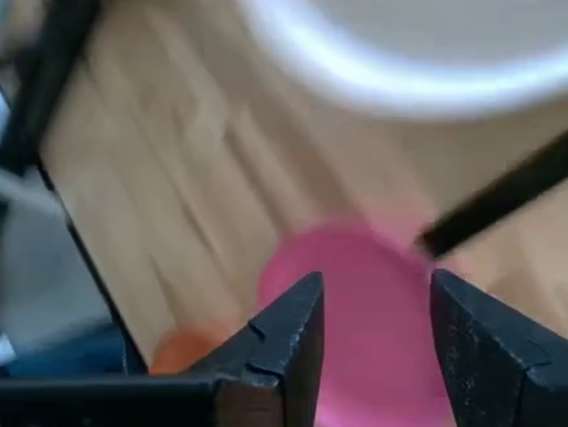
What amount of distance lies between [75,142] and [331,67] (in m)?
0.415

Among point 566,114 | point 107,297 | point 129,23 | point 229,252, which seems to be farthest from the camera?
point 107,297

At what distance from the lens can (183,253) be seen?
49.8 centimetres

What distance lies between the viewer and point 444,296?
8.7 centimetres

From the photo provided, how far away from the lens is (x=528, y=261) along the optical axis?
266 mm

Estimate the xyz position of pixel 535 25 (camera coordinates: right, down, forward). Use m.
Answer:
(0.156, -0.118, 0.242)

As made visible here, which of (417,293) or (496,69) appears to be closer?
(496,69)

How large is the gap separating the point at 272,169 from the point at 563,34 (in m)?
0.250

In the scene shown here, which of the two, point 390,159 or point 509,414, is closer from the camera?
point 509,414

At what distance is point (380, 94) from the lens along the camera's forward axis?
31.5cm

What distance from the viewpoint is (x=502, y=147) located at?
0.870 ft

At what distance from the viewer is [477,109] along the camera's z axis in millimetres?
272

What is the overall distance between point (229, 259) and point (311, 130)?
0.558 ft

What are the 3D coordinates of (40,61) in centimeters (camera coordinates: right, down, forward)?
(-31.4, -19.8, 58.9)

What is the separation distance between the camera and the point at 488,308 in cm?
7.7

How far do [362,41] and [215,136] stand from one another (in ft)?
0.597

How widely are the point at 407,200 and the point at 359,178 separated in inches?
1.76

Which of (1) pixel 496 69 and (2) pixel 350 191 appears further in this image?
(2) pixel 350 191

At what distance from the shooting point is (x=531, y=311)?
270mm

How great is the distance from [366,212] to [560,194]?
0.470 ft

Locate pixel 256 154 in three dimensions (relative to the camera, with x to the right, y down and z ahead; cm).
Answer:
(-2.4, -5.6, 40.4)

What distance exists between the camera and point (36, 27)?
1.979 feet

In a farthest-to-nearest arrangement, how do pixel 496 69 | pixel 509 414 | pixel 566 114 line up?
pixel 496 69 > pixel 566 114 > pixel 509 414
